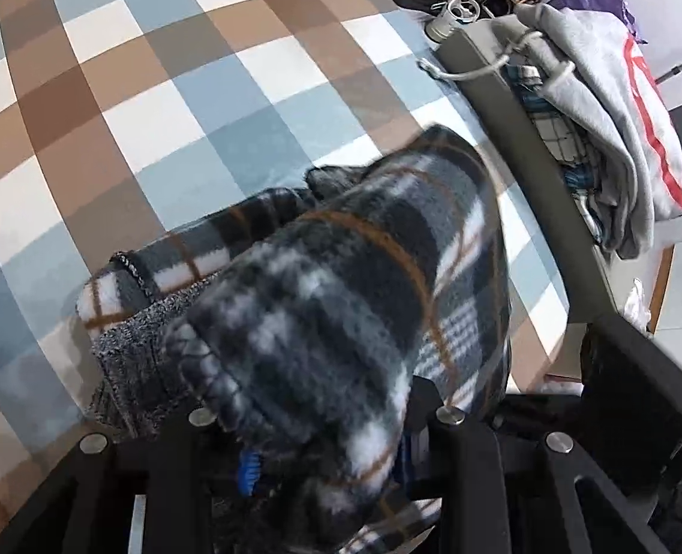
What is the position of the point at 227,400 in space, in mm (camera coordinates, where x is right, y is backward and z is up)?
(-26, -80, -30)

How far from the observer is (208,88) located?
0.936 ft

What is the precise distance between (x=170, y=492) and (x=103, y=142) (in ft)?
0.947

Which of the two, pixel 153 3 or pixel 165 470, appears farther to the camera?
pixel 153 3

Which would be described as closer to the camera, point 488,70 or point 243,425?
point 243,425

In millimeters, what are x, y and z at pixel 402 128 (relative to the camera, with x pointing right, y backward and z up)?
(67, -365, 157)

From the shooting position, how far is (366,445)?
82 mm

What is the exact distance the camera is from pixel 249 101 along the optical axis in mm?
300

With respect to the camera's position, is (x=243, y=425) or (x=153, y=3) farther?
(x=153, y=3)

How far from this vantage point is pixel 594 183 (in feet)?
1.198

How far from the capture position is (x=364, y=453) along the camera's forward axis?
82mm

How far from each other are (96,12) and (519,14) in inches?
19.81

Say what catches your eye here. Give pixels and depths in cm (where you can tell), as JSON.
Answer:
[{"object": "checked table", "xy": [85, 86], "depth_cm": 23.7}, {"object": "grey sweatshirt", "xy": [619, 110]}, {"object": "dark plaid fleece garment", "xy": [355, 278]}, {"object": "grey bin", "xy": [517, 134]}]

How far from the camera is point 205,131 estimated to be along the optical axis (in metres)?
0.281

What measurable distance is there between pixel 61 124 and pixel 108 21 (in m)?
0.126

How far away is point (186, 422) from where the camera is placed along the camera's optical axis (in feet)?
0.280

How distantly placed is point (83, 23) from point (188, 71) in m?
0.141

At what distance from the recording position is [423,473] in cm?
7.8
